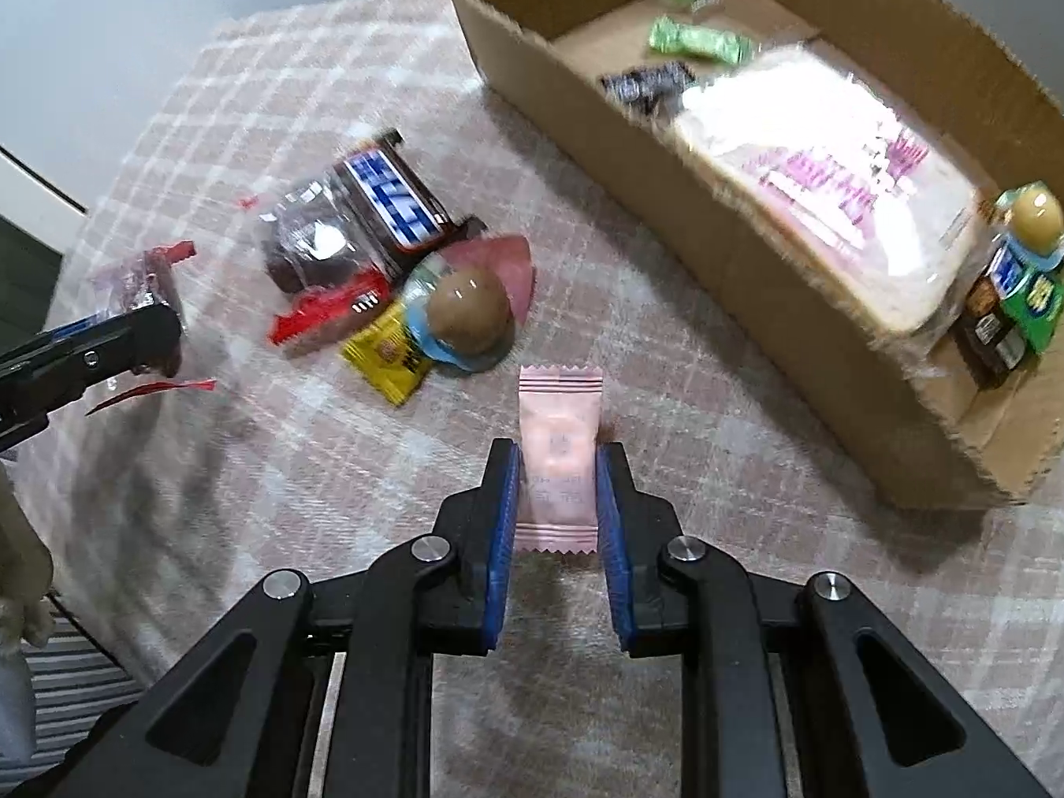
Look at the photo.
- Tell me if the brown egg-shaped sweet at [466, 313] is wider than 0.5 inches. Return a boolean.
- true
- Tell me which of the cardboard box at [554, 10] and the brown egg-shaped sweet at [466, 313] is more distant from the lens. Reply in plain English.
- The cardboard box is deeper.
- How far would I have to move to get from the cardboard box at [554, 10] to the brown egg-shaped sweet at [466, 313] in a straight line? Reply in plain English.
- Around 6.0 inches, point to point.
